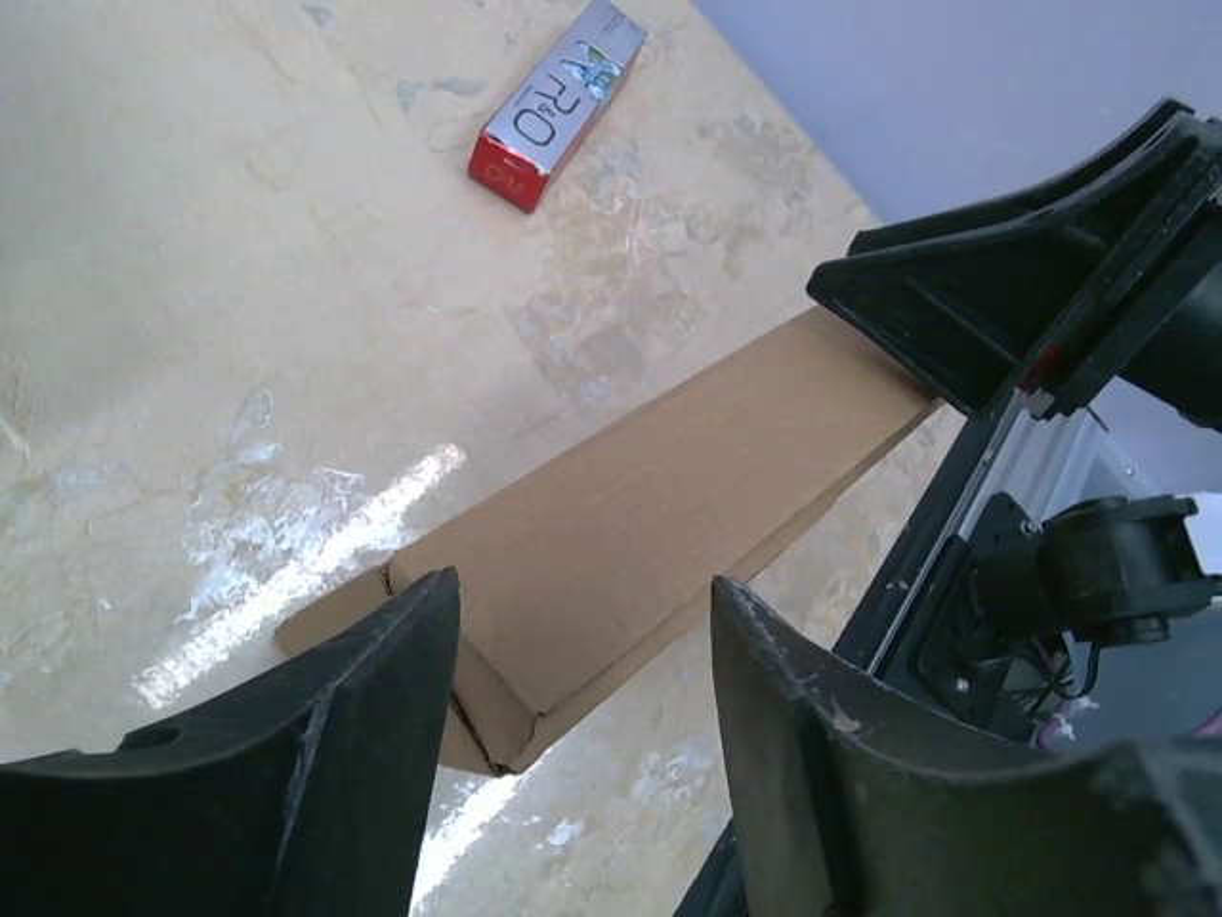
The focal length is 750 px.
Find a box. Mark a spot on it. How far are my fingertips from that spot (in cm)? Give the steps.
Where the fingertips would meet: at (581, 587), depth ≈ 14.8 cm
Box: at (537, 132), depth ≈ 46.3 cm
Forward = object depth - fingertip depth = 46.3 - 14.8 = 31.5 cm
Right of the fingertips ≈ -4.5 cm
Down from the fingertips ≈ -23.1 cm
Distance = √(forward² + right² + down²) = √(31.5² + (-4.5)² + (-23.1)²) = 39.3 cm
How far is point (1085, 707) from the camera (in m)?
0.570
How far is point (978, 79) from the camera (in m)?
0.615
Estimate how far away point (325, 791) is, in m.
0.080
